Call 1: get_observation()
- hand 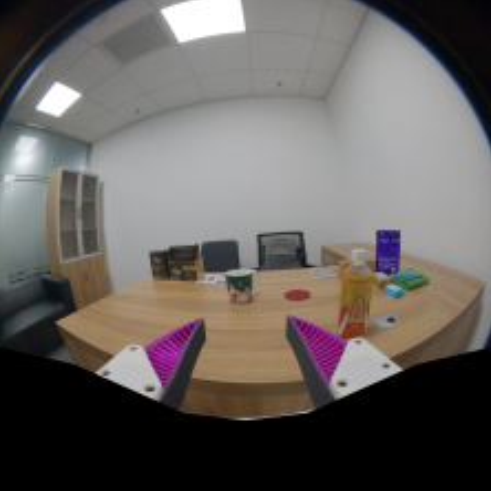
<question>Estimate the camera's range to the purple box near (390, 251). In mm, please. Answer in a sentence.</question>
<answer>By my estimate, the purple box near (390, 251) is 631 millimetres from the camera.</answer>
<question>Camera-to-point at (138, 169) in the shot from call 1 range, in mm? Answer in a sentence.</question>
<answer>The point at (138, 169) in the shot from call 1 has a depth from the camera of 2012 millimetres.</answer>
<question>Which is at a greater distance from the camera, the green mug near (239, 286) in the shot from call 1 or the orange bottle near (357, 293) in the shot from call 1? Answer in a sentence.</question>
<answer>Comparing the green mug near (239, 286) in the shot from call 1 with the orange bottle near (357, 293) in the shot from call 1, the object at greater depth is the green mug.</answer>
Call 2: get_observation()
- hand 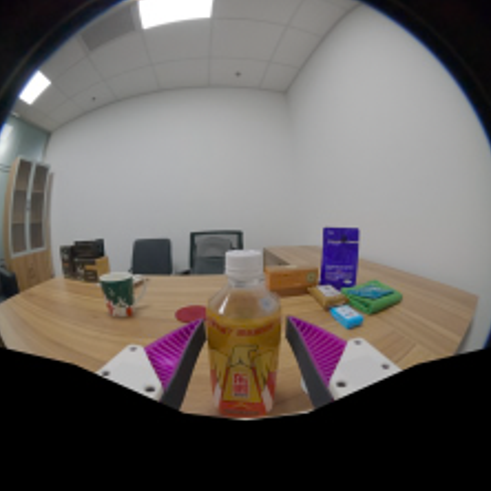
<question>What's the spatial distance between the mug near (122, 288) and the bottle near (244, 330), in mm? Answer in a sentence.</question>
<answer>A string stretched from the mug near (122, 288) to the bottle near (244, 330) would measure 357 millimetres.</answer>
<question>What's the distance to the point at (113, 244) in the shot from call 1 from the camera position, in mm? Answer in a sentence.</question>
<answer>The distance between the lens and the point at (113, 244) in the shot from call 1 is 2163 millimetres.</answer>
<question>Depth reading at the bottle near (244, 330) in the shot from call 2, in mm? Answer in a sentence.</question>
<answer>Seen from the camera, the bottle near (244, 330) in the shot from call 2 lies at a depth of 123 millimetres.</answer>
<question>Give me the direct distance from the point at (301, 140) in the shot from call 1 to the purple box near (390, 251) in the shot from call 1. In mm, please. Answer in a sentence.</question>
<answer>The real-world distance between the point at (301, 140) in the shot from call 1 and the purple box near (390, 251) in the shot from call 1 is approximately 1712 millimetres.</answer>
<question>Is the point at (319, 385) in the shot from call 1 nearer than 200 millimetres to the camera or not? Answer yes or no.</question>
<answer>yes</answer>
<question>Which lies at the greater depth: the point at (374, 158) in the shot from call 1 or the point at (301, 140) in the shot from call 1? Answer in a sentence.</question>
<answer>Looking at the point at (374, 158) in the shot from call 1 and the point at (301, 140) in the shot from call 1, the one further back is the point at (301, 140) in the shot from call 1.</answer>
